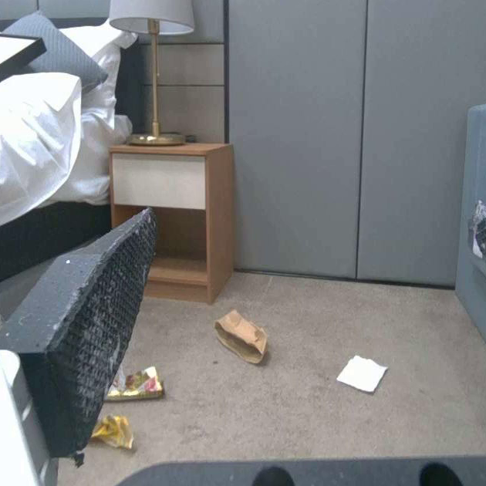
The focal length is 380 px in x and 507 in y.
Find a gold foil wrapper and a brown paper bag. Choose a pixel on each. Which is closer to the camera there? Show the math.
Gold foil wrapper: pixel (111, 430), depth ≈ 80.4 cm
Brown paper bag: pixel (240, 335), depth ≈ 111.8 cm
Comparison: 80.4 < 111.8
Closer: gold foil wrapper
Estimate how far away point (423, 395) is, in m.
0.957
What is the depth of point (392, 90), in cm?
142.0
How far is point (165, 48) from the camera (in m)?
1.548
